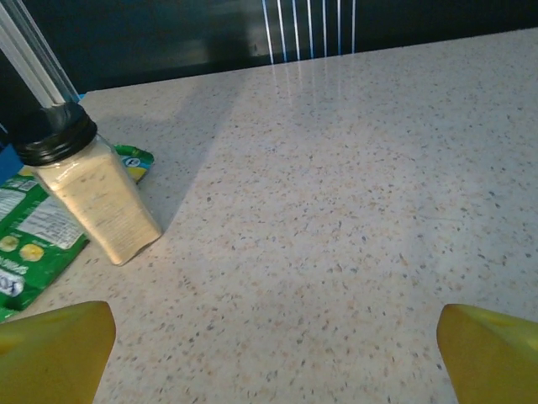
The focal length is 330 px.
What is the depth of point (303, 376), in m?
0.17
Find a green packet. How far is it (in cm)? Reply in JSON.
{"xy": [42, 239], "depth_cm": 23.8}
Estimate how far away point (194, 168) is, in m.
0.30
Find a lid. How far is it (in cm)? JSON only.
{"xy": [49, 135], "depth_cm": 17.1}
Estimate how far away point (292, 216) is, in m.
0.24
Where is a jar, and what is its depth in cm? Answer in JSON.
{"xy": [76, 164], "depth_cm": 18.0}
